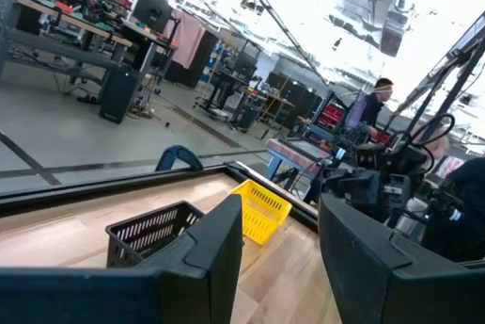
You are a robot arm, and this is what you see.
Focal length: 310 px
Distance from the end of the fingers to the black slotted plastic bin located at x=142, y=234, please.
31.4 cm

